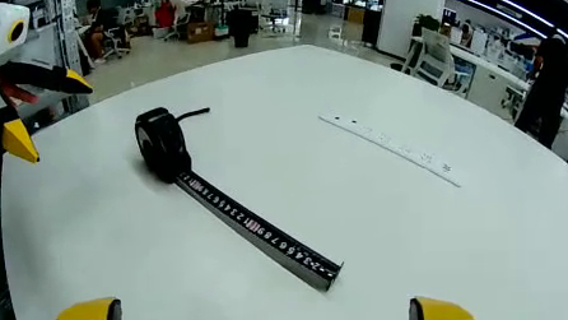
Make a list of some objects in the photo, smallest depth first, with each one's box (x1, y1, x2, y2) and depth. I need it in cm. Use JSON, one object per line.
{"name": "black tape measure", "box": [135, 108, 341, 291], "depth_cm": 31.3}
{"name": "white ruler", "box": [320, 115, 461, 187], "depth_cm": 41.3}
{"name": "white office chair", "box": [411, 29, 456, 88], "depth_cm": 222.6}
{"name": "green potted plant", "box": [413, 14, 441, 37], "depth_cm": 264.0}
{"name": "white office chair", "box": [103, 25, 130, 59], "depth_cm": 358.1}
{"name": "black trash bin", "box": [227, 6, 252, 48], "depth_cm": 408.9}
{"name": "cardboard box", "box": [187, 22, 214, 43], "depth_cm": 422.7}
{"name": "white office chair", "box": [163, 11, 190, 41], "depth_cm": 432.6}

